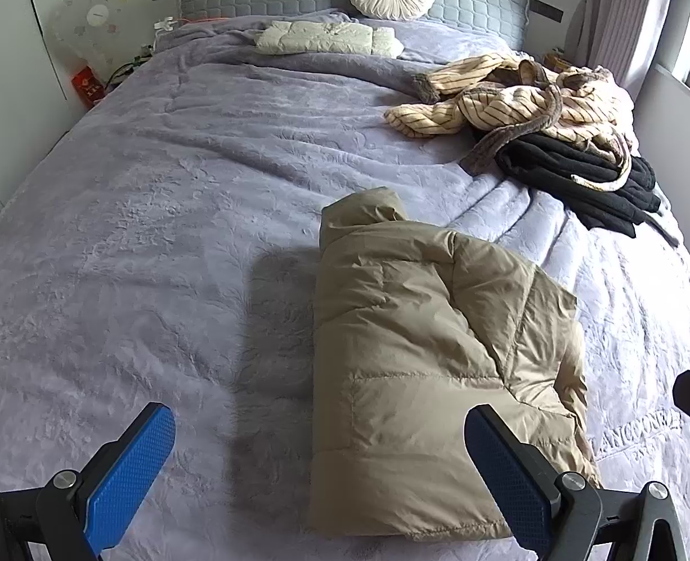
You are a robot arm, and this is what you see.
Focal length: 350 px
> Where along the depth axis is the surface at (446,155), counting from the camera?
0.668 m.
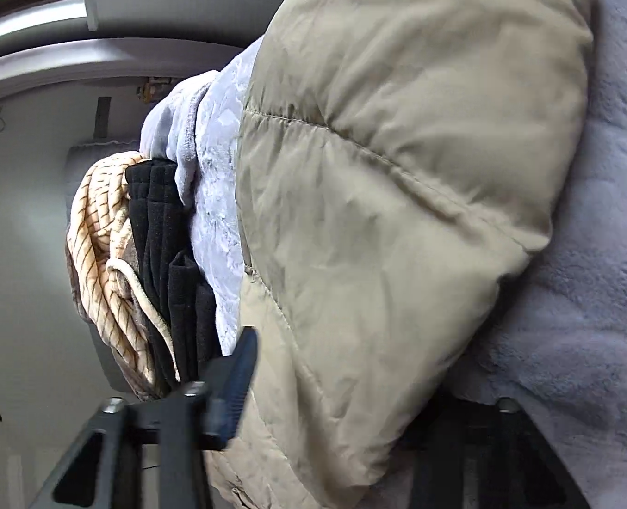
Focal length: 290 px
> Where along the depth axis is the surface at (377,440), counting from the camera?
0.079 m.
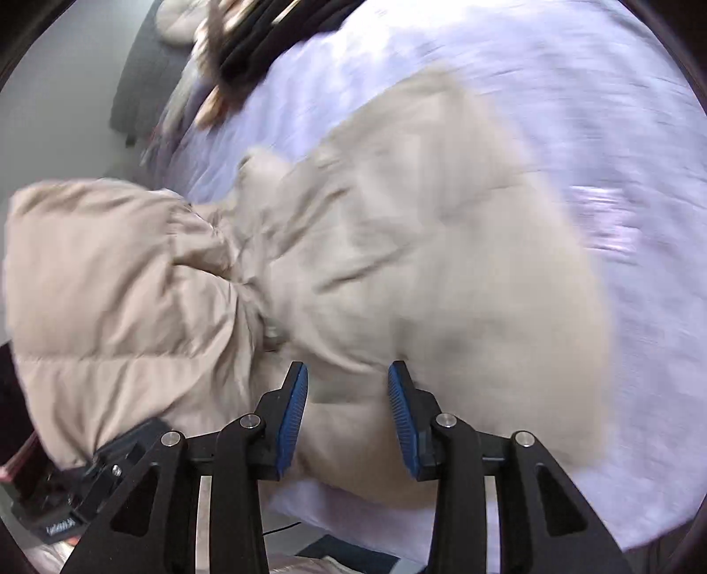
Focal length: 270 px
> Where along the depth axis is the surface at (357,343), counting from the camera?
0.148 m.
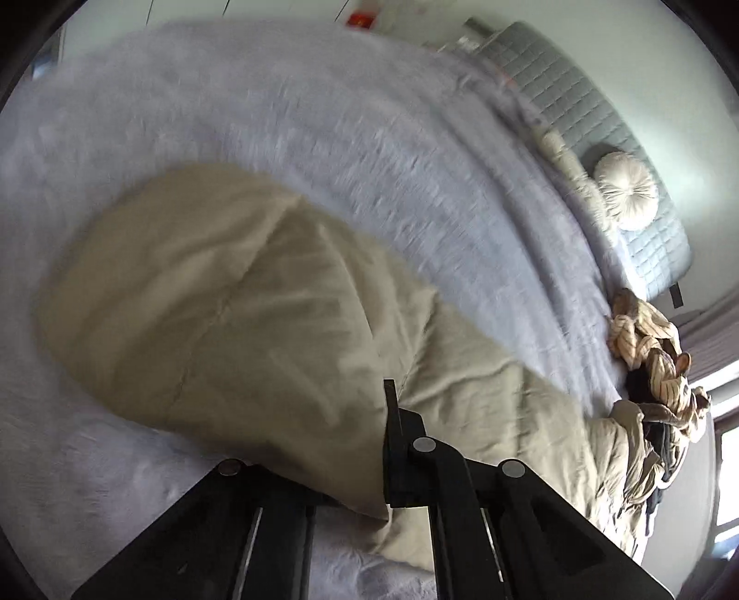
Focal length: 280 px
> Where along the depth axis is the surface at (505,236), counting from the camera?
0.305 m.
